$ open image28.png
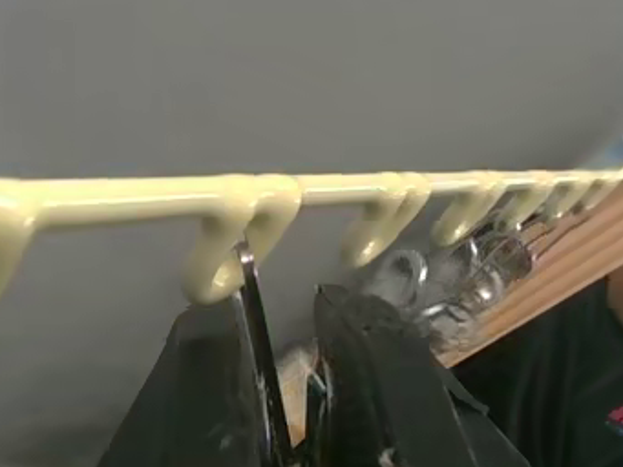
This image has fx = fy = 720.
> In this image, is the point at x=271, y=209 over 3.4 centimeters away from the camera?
yep
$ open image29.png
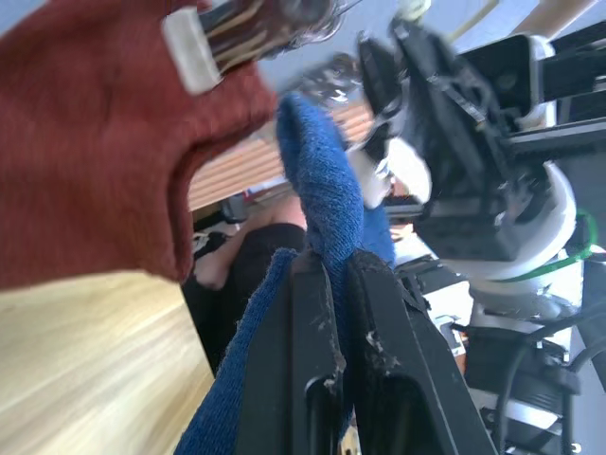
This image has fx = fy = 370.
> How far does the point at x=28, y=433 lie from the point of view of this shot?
It's roughly 21.9 centimeters from the lens.
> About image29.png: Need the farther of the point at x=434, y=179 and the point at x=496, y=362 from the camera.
The point at x=496, y=362 sits farther back.
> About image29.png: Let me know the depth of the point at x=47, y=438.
Approximately 23.0 centimeters.
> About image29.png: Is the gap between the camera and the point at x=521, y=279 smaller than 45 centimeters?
yep
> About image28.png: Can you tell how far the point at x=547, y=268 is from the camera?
About 39.0 centimeters.
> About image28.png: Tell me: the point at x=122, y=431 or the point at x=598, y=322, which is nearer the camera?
Pretty sure it's the point at x=122, y=431.
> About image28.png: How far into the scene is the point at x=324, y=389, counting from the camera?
7.8 centimeters from the camera.
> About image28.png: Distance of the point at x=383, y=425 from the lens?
Around 6.9 centimeters.
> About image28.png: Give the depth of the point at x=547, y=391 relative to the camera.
Roughly 94.0 centimeters.
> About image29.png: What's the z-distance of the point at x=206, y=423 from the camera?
7.4 centimeters.
